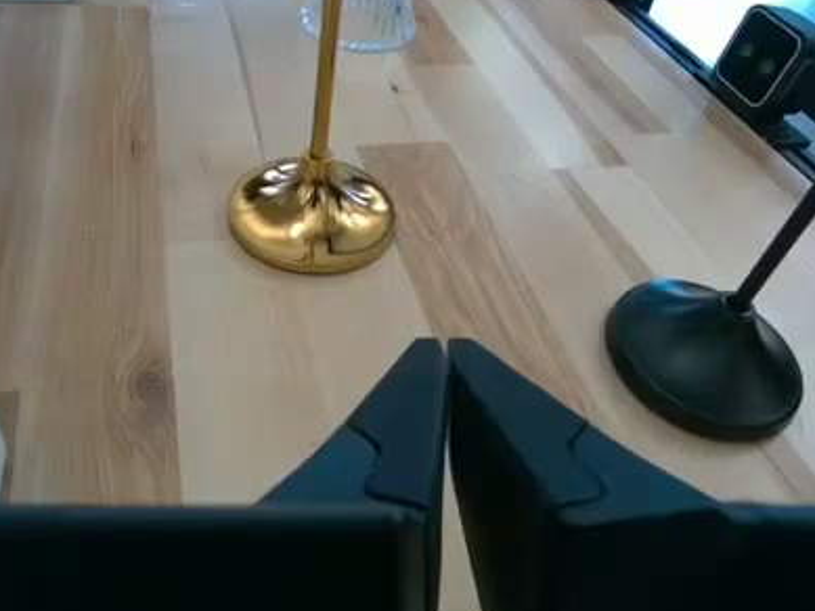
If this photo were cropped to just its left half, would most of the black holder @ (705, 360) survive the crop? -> No.
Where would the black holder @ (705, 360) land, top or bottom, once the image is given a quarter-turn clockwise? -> Bottom.
